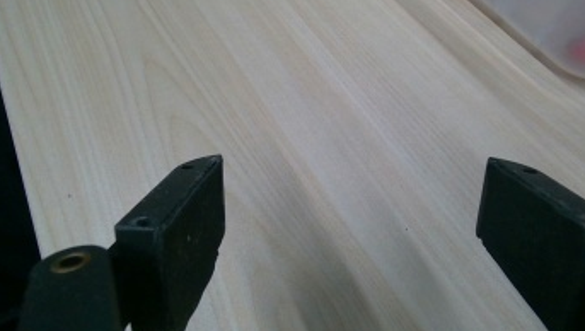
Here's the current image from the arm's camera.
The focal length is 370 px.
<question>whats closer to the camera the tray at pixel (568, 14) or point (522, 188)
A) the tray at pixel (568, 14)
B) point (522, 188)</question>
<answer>B)</answer>
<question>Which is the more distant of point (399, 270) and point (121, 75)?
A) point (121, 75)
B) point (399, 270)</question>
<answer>A)</answer>
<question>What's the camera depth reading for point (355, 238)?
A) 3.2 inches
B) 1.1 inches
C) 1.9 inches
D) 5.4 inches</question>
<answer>D)</answer>
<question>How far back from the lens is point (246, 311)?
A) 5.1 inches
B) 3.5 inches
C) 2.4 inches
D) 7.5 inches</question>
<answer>A)</answer>
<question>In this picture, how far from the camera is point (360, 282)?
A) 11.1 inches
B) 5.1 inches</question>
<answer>B)</answer>
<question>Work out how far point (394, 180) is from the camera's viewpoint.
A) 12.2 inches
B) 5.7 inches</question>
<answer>B)</answer>
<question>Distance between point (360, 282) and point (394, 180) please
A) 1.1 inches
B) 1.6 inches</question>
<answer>B)</answer>
